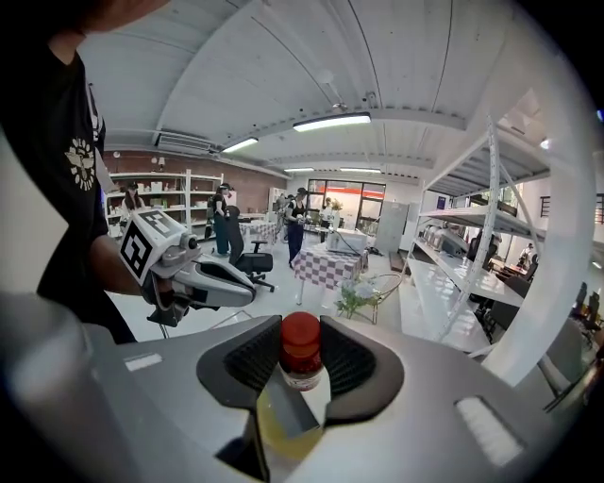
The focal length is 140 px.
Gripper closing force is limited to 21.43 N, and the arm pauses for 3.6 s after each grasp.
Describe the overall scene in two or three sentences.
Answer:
This is a wide fisheye view of a large indoor workspace with a white ceiling, strip lights and shelving along the sides. Several people are standing around in the background near tables and an office chair. In the foreground on the left, someone in a black shirt is next to a gripper device with a black and white marker on it.
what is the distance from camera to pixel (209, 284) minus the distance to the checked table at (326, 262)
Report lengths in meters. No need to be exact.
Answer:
-1.3
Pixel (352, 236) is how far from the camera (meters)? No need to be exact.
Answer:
1.5
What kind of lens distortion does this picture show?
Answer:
Strong fisheye distortion, with dark corners.
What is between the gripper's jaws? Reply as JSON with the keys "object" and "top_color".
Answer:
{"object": "small container with a lid", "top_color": "red"}
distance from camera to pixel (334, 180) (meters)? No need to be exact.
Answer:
5.1
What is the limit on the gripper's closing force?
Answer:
The gripper's closing force is limited to 21.43 N.
